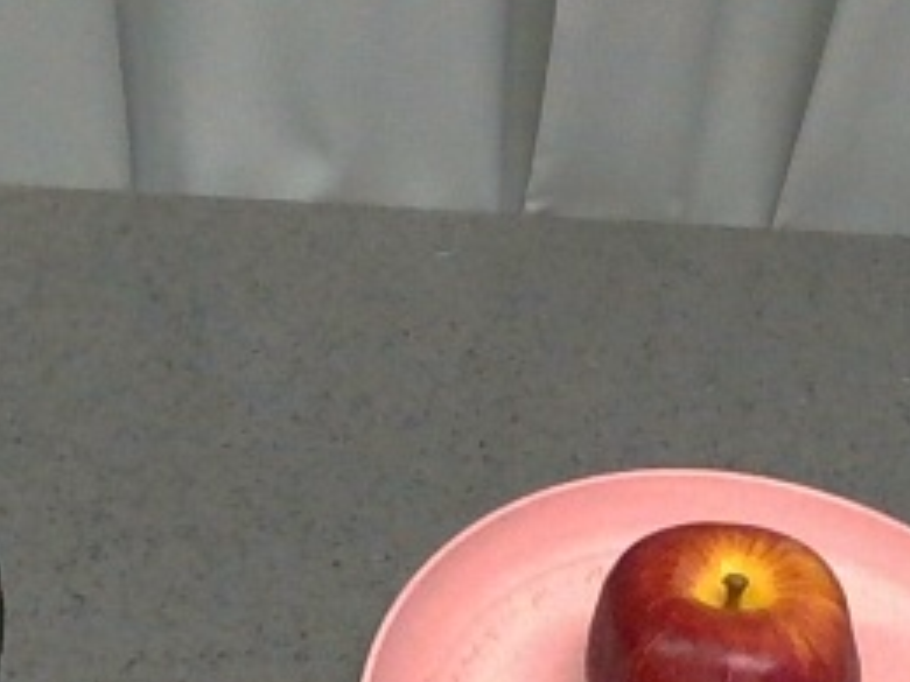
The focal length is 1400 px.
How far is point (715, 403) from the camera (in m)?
0.584
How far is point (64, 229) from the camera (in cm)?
67.5
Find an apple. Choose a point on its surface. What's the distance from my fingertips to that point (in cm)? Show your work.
Where the fingertips would meet: pixel (580, 561), depth ≈ 10.2 cm
Apple: pixel (726, 662), depth ≈ 36.5 cm
Forward = object depth - fingertip depth = 36.5 - 10.2 = 26.3 cm
Right of the fingertips ≈ 6.5 cm
Down from the fingertips ≈ 7.5 cm
Distance = √(forward² + right² + down²) = √(26.3² + 6.5² + 7.5²) = 28.1 cm
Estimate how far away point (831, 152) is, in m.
0.682
